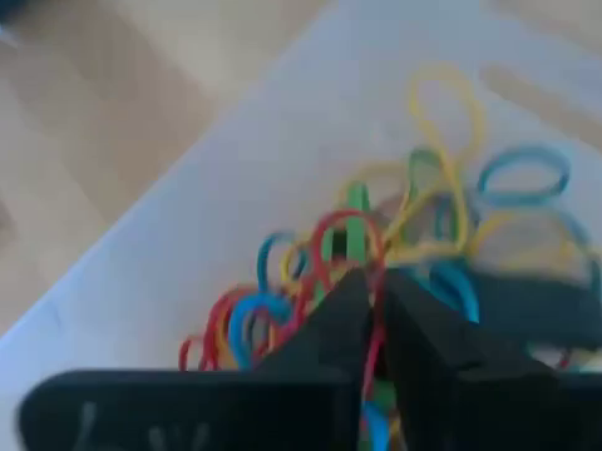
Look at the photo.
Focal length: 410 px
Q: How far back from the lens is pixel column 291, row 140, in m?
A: 0.219 metres
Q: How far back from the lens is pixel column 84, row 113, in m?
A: 0.289 metres
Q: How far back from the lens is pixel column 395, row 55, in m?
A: 0.214 metres
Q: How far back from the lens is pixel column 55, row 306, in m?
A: 0.236 metres
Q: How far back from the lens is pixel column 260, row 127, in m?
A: 0.230 metres
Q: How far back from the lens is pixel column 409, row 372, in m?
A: 0.079 metres
